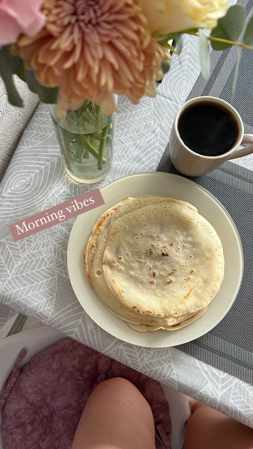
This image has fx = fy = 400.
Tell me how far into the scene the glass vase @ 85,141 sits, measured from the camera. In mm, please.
Approx. 532 millimeters.
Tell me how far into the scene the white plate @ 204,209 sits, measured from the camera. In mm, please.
Approx. 622 millimeters.
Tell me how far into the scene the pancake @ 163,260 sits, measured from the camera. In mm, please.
Approx. 586 millimeters.
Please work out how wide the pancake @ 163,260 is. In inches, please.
Approx. 7.0 inches.
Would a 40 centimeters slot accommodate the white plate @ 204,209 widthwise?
Yes.
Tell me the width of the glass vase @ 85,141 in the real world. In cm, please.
Approx. 7.7 centimeters.
